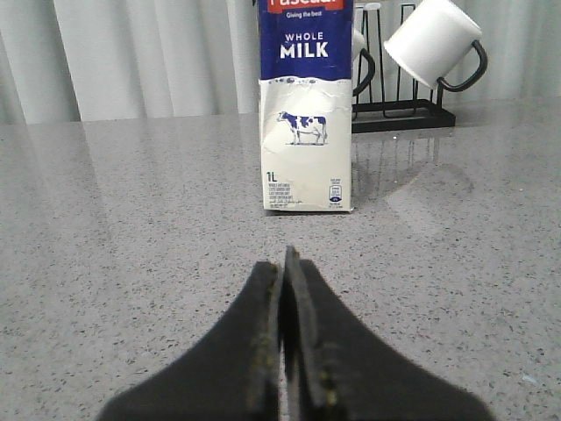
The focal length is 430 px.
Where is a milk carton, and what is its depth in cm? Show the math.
Position in the image: (304, 34)
Edge pixels: (259, 105), (351, 105)
Size in pixels = 351 - 259 = 92 px
True size ≈ 7.0 cm
Distance = focal length × true size / size in pixels = 430 × 7.0 / 92 = 32.7 cm
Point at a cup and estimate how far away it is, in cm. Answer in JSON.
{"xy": [436, 34], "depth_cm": 51.9}
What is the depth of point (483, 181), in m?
0.41
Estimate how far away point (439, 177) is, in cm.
42.7
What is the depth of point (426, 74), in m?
0.55
